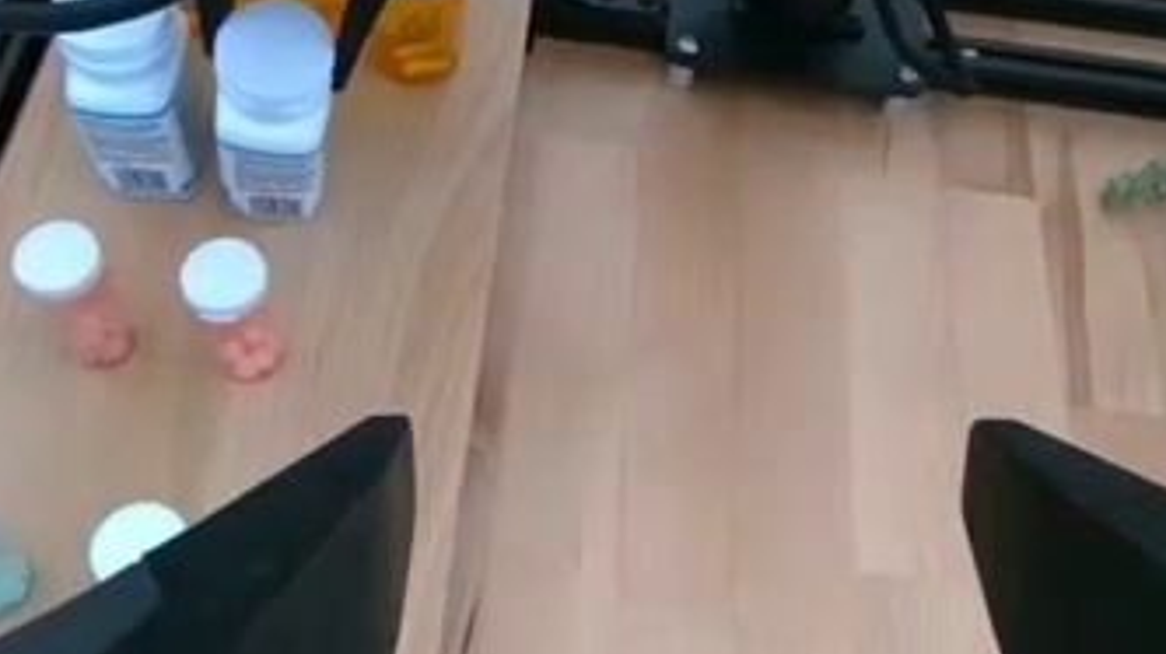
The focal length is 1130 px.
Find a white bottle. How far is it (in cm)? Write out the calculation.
Pixel: (274, 36)
Endpoints: (218, 108), (330, 108)
Span in pixels = 330 - 218 = 112 px
True span ≈ 3.8 cm
Depth = focal length * true span / span in pixels = 1130 * 3.8 / 112 = 38.3 cm
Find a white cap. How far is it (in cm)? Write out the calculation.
Pixel: (225, 271)
Endpoints: (180, 279), (267, 279)
Span in pixels = 267 - 180 = 87 px
True span ≈ 2.7 cm
Depth = focal length * true span / span in pixels = 1130 * 2.7 / 87 = 35.1 cm
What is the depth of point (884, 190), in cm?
52.9
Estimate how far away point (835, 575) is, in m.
0.436
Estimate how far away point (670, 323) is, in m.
0.484
